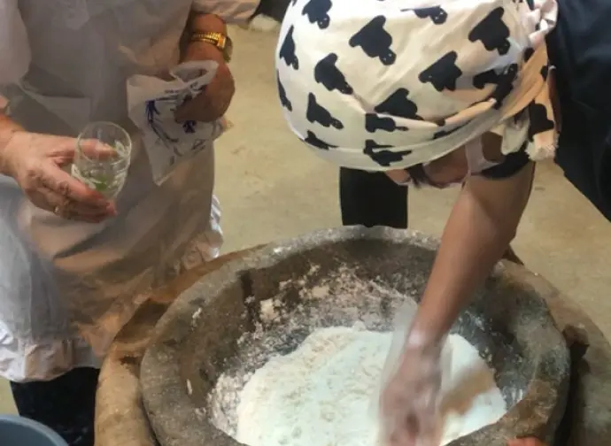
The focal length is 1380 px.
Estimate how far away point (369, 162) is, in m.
1.52
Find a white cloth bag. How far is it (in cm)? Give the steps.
Position in the image: (162, 119)
Endpoints: (160, 183), (178, 65)
Size in pixels = √((178 - 160)² + (183 - 65)²) = 119 px
Actual size ≈ 15.0 cm
Depth = focal length · actual size / size in pixels = 1380 · 15.0 / 119 = 173.9 cm
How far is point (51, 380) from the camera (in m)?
1.88
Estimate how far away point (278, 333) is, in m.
1.82
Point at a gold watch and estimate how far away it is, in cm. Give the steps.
Position in the image: (216, 42)
Endpoints: (194, 32), (233, 50)
Size in pixels = √((233 - 194)² + (50 - 32)²) = 43 px
Actual size ≈ 5.6 cm
Depth = focal length · actual size / size in pixels = 1380 · 5.6 / 43 = 179.7 cm
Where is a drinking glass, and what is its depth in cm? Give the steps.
Position in the image: (103, 157)
Endpoints: (103, 122), (106, 197)
Size in pixels = √((106 - 103)² + (197 - 122)²) = 75 px
Actual size ≈ 8.9 cm
Depth = focal length · actual size / size in pixels = 1380 · 8.9 / 75 = 163.8 cm
